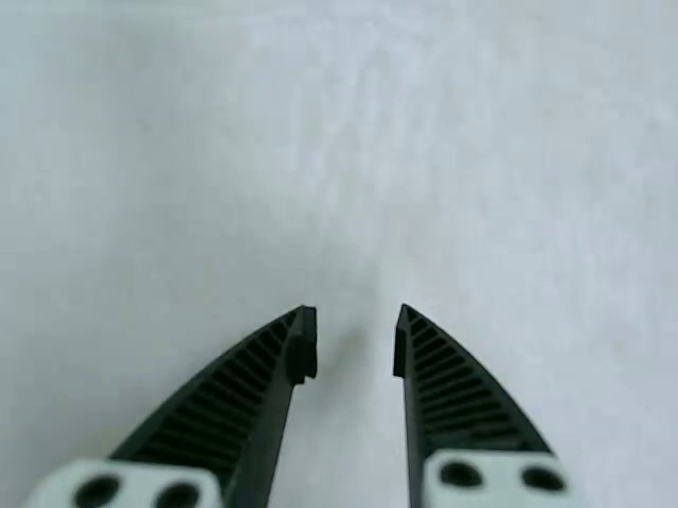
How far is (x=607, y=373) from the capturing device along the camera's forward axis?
132 millimetres

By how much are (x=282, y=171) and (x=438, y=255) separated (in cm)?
5.6

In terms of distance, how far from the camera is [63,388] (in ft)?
0.530

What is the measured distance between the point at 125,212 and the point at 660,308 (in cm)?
16.6

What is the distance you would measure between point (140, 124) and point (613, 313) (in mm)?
159

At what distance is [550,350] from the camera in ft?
0.443

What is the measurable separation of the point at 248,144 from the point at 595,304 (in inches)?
4.53

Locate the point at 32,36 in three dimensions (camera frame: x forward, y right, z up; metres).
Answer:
(0.175, -0.113, 0.080)

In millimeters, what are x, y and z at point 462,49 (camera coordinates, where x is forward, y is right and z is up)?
(146, 38, 62)

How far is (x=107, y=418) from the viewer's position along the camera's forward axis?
6.21 inches

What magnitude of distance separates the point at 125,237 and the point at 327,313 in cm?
7.4

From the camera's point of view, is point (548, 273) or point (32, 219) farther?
point (32, 219)

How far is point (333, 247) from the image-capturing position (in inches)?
5.84

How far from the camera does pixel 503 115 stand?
14.2 centimetres

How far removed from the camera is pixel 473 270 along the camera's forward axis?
14.0cm

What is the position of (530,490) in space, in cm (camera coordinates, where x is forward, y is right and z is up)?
(7.0, 2.8, -3.5)

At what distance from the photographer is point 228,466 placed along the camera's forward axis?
0.259 feet

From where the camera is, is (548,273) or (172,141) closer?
(548,273)

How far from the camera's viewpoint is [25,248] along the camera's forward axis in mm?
168

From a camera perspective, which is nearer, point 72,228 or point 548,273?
point 548,273

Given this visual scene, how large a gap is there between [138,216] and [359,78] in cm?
8.6
